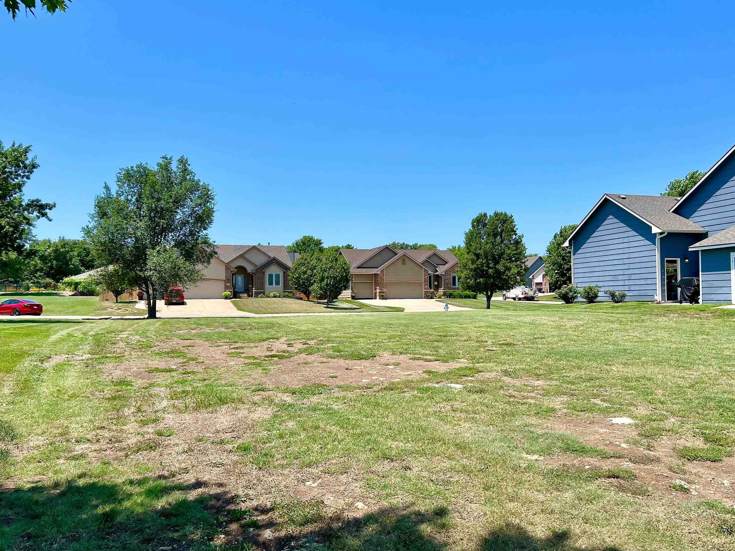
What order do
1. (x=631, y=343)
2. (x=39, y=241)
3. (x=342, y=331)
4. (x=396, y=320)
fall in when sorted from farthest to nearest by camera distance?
(x=39, y=241)
(x=396, y=320)
(x=342, y=331)
(x=631, y=343)

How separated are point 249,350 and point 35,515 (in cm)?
872

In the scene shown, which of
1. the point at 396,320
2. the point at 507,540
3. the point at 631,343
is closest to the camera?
the point at 507,540

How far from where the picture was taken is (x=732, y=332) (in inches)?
500

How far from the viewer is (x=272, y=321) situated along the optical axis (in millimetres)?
23082

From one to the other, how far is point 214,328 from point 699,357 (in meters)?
15.9

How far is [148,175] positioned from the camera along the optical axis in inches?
1165

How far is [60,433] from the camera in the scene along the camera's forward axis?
18.1ft

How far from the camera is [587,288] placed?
29008mm

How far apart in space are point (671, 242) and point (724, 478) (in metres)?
24.6

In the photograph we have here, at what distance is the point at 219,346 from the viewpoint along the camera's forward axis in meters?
13.1

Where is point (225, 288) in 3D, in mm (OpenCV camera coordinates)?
(-16075, 1576, 55489)

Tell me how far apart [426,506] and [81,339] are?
1414 cm

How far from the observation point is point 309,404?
6.50 metres

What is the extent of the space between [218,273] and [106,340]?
41859 millimetres

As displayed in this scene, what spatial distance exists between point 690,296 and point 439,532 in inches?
1015

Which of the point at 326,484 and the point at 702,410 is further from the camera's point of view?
the point at 702,410

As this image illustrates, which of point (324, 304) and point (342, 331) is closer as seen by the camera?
point (342, 331)

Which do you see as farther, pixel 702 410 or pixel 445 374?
pixel 445 374

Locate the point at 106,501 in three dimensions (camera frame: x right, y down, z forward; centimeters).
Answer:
(-200, 174, 374)

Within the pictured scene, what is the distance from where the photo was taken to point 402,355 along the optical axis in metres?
10.7

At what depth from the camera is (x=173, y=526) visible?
3.35m

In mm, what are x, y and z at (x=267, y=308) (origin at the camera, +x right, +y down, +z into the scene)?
(-8432, 2831, 41020)
